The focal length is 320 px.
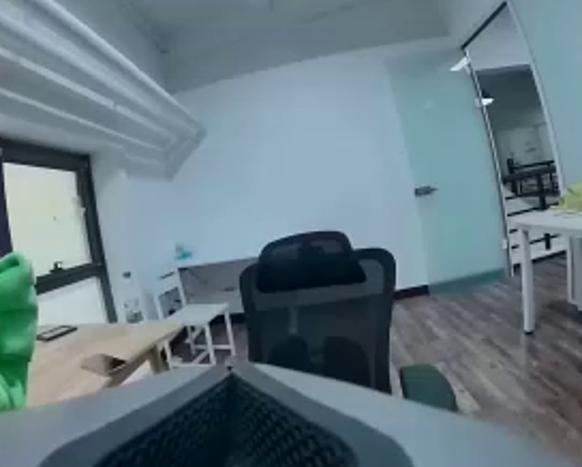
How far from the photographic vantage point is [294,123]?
312.7cm

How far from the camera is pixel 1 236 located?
1.356 meters

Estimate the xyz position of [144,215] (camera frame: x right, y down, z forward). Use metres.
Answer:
(-1.293, -0.151, 2.647)

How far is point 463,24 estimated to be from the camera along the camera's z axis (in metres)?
2.679

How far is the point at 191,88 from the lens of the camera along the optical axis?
3156 mm

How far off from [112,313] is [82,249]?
0.600 meters

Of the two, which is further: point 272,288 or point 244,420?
point 272,288

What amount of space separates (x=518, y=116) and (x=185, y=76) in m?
3.478

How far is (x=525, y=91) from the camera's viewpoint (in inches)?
103.55

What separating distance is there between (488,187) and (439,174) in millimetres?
555

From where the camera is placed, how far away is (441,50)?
2.991 metres

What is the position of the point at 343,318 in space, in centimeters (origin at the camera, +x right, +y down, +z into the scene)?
(16.9, 26.8, 102.4)

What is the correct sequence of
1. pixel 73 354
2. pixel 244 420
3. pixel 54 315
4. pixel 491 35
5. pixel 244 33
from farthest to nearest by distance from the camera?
pixel 244 33 > pixel 491 35 > pixel 54 315 > pixel 73 354 > pixel 244 420

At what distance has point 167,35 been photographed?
3.109 m

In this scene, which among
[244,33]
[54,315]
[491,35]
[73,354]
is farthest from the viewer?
[244,33]

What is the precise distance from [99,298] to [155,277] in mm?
508

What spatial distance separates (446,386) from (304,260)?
1.957 ft

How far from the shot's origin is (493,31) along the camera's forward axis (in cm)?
247.2

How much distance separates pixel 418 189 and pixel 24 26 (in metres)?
3.267

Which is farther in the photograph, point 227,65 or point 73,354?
point 227,65

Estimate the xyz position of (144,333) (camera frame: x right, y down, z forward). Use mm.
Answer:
(-538, 385, 1106)

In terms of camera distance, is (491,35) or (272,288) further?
(491,35)

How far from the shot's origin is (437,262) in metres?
3.179
